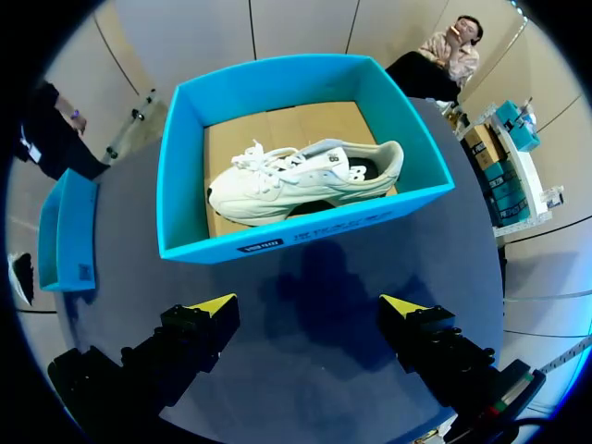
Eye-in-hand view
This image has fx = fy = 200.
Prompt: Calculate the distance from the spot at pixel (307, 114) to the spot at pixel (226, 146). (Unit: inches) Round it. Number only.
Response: 7

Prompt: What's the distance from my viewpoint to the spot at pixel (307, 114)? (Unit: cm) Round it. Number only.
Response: 37

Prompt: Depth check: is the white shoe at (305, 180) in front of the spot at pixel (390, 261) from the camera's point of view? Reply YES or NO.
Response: YES

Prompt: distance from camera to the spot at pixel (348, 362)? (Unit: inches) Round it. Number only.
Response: 11

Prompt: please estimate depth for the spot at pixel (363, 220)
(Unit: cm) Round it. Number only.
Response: 26

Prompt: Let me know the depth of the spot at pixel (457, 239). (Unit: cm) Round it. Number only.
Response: 34

